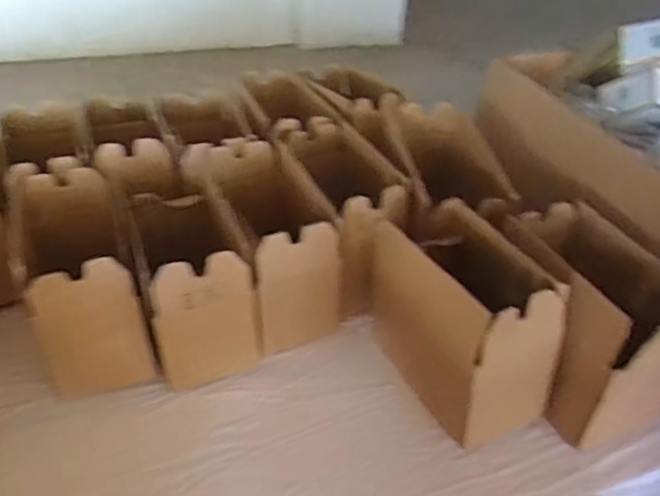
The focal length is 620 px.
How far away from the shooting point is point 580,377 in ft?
1.83

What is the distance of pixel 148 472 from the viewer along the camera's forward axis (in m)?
0.60

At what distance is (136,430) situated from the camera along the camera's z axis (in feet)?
2.07

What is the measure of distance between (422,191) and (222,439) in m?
0.34

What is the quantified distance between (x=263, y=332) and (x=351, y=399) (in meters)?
0.12

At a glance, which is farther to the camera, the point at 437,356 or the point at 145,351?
the point at 145,351

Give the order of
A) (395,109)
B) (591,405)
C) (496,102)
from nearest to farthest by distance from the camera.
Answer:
(591,405)
(395,109)
(496,102)

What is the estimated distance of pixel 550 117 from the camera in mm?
768

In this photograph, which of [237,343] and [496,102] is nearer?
[237,343]

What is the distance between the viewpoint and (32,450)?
60.9 cm

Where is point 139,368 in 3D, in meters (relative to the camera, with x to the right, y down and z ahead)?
(-0.201, 0.128, 0.654)

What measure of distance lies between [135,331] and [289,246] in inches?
6.89

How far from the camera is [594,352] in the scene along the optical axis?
1.753 ft

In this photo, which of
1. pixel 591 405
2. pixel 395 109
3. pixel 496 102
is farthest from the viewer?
pixel 496 102

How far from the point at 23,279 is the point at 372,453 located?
1.212ft

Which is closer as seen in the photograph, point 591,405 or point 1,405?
point 591,405

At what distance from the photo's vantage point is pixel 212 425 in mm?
635

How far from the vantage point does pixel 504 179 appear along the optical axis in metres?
0.70

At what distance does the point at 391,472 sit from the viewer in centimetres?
60.0

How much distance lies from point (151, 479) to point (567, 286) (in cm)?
42.4

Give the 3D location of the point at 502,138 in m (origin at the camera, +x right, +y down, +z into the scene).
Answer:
(0.241, -0.152, 0.864)

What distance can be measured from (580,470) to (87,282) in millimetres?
496

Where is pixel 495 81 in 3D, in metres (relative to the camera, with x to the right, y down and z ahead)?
(0.238, -0.239, 0.886)
